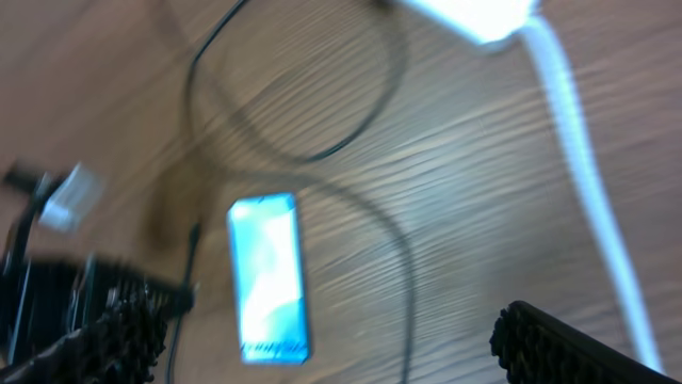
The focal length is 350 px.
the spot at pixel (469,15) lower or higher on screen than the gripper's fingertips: Higher.
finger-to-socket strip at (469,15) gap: 26.1 centimeters.
